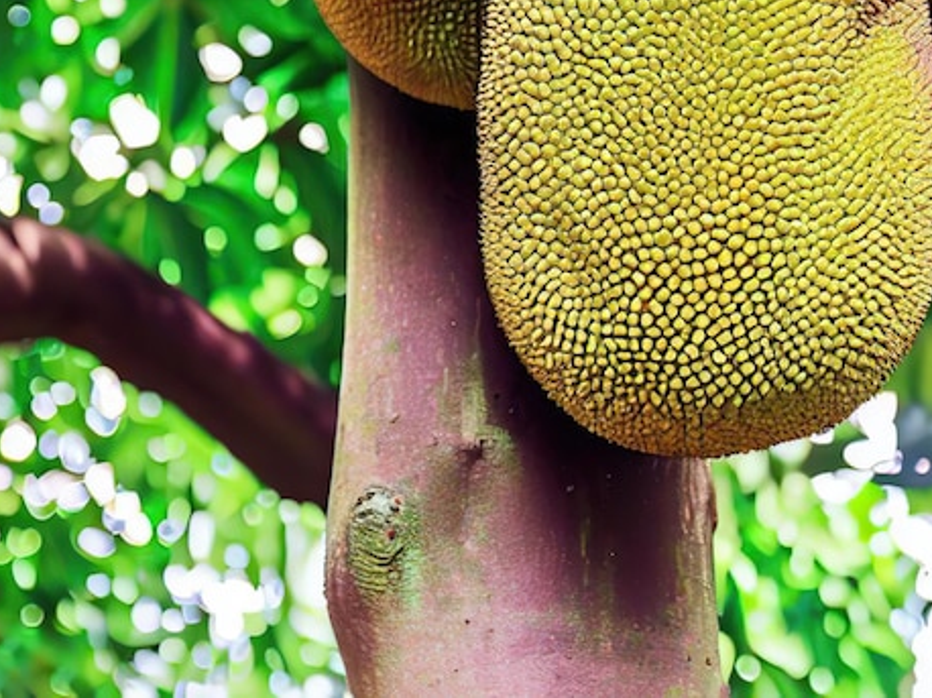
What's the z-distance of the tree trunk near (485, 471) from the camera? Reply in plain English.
In camera coordinates, the tree trunk near (485, 471) has a depth of 5.4 feet.

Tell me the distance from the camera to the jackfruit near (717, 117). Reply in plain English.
The range from the camera to the jackfruit near (717, 117) is 4.8 feet.

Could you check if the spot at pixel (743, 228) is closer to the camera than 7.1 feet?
yes

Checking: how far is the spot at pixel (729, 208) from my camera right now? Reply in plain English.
The distance from the camera to the spot at pixel (729, 208) comes out to 4.8 feet.

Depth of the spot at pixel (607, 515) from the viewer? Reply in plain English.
The estimated depth of the spot at pixel (607, 515) from the camera is 5.3 feet.

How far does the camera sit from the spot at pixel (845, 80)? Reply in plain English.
Seen from the camera, the spot at pixel (845, 80) lies at a depth of 4.9 feet.

